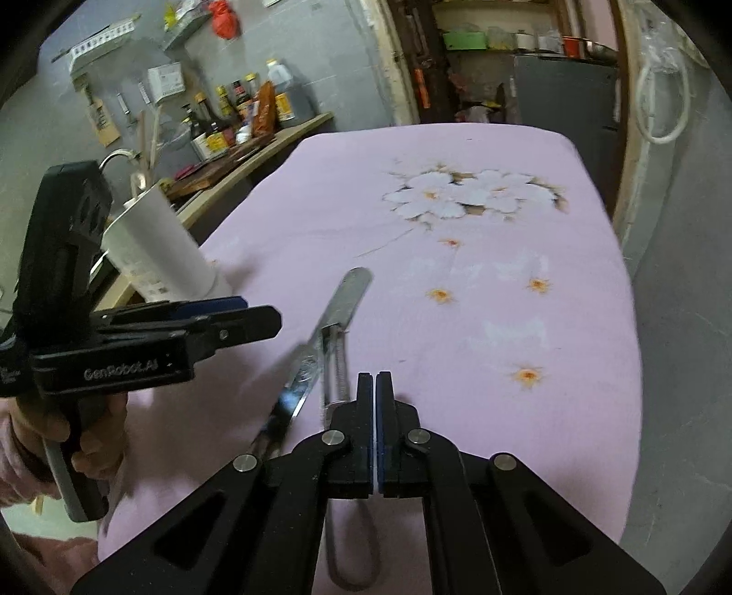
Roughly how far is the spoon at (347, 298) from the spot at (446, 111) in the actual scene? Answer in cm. 153.3 centimeters
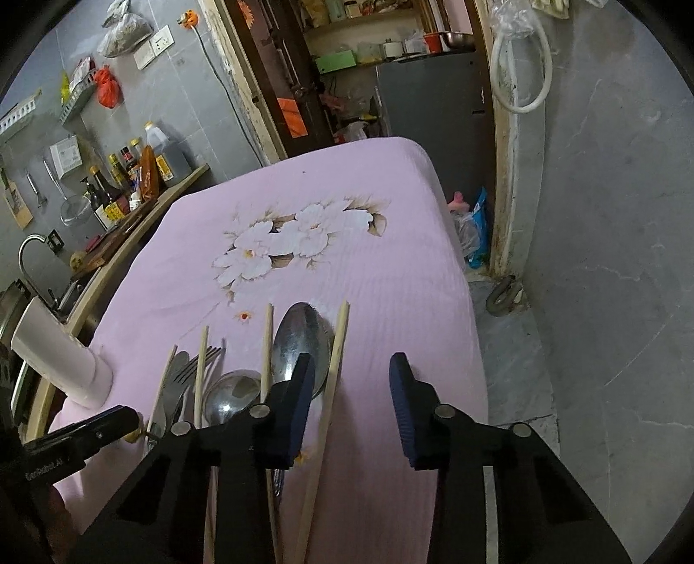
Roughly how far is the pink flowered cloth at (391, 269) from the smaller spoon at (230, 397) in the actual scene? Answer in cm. 13.4 centimeters
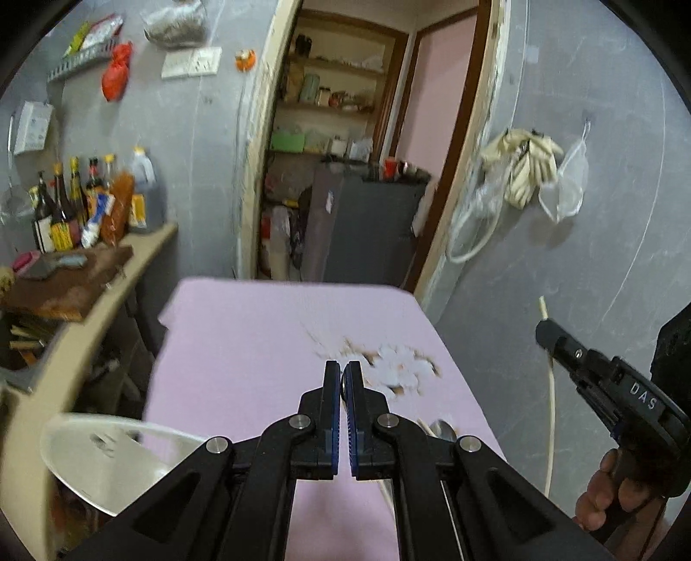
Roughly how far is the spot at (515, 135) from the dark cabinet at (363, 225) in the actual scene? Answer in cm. 80.1 centimeters
